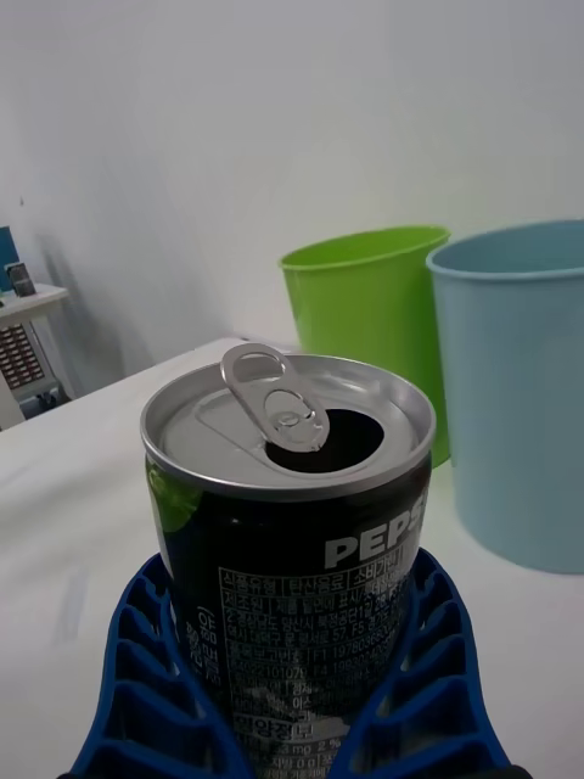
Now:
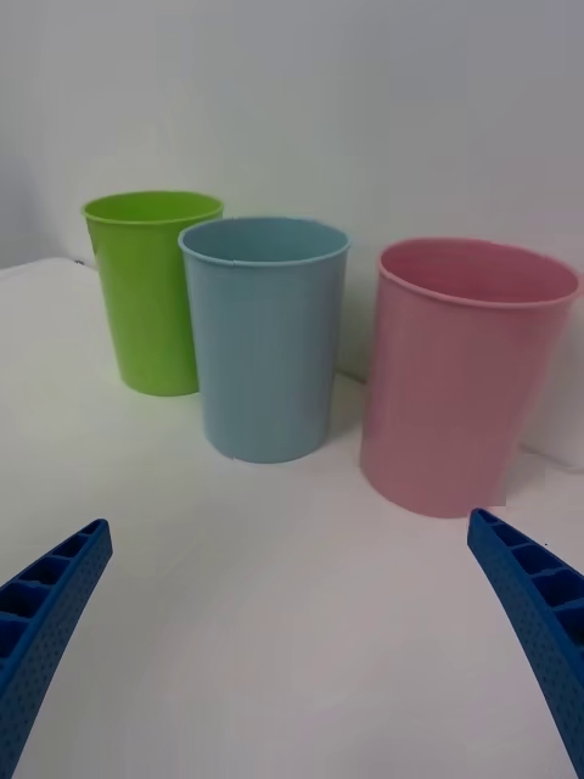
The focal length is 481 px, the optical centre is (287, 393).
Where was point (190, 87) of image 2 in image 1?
[371, 115]
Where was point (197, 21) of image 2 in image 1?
[379, 38]
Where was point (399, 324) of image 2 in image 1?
out of view
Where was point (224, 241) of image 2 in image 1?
[469, 266]
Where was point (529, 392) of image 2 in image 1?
out of view
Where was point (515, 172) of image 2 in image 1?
out of view
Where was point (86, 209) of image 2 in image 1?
[284, 261]
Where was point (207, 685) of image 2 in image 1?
out of view
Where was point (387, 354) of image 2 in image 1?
out of view
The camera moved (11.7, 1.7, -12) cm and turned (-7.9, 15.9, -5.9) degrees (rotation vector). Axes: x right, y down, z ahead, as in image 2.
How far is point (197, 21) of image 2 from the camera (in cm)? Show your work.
Match in image 1: (379, 38)
Lens distortion: too large to triangulate
Depth ≈ 58.7 cm
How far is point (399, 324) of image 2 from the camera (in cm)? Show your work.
Match in image 1: out of view, so can't triangulate
Depth ≈ 38.2 cm
